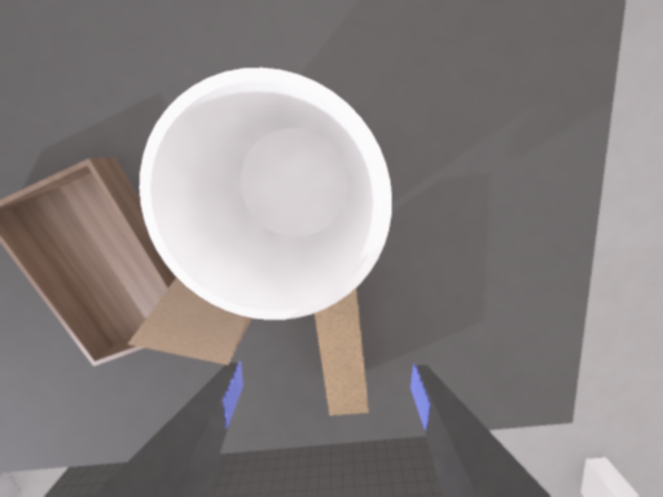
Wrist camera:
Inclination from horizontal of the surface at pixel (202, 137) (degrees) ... 86
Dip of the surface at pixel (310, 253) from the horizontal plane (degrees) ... 78
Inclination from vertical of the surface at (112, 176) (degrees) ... 0
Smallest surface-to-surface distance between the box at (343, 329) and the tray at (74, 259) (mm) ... 81
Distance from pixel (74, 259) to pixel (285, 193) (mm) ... 149
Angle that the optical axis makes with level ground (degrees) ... 72
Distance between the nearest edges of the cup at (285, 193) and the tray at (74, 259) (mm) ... 52
